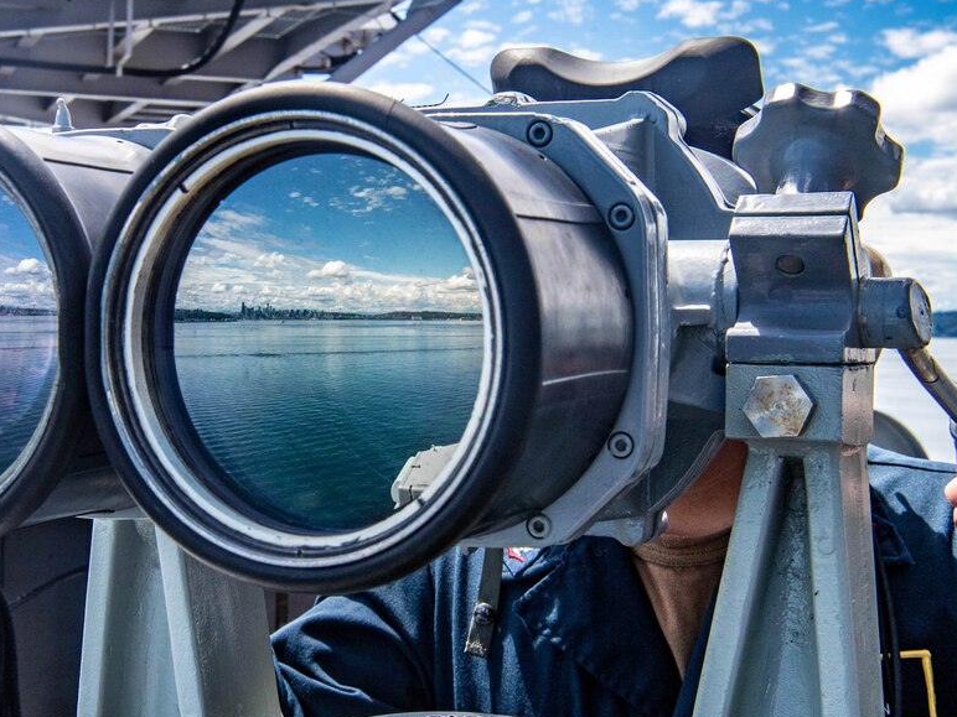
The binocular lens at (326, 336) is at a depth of 66.6 centimetres.
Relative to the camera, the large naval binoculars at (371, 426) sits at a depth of 66.1 centimetres.
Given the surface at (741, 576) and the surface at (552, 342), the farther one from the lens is the surface at (741, 576).
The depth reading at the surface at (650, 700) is 97.9 centimetres.
